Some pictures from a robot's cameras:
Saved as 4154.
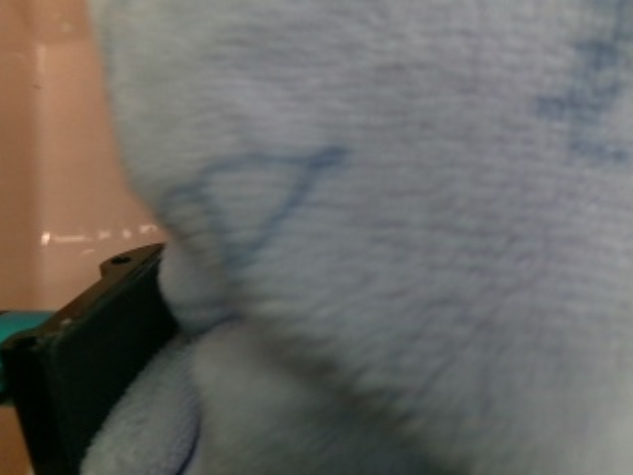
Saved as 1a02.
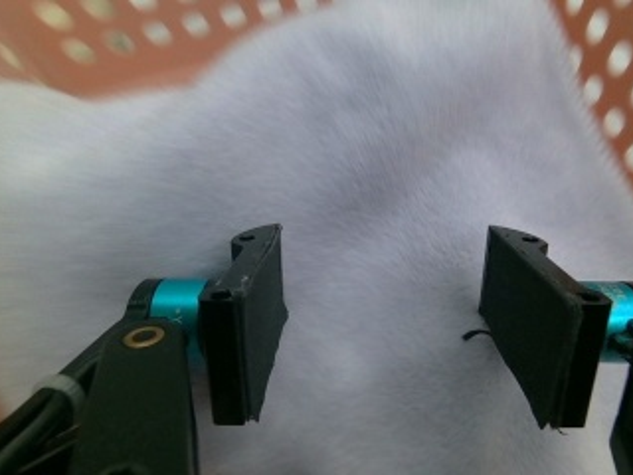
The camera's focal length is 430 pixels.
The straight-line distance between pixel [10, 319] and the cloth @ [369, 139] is 12.6 centimeters.
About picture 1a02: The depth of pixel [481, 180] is 17.3 centimeters.
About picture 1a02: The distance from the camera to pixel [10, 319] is 11.6 centimeters.
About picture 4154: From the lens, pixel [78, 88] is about 12.8 centimeters away.
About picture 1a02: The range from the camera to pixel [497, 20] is 18.3 centimeters.
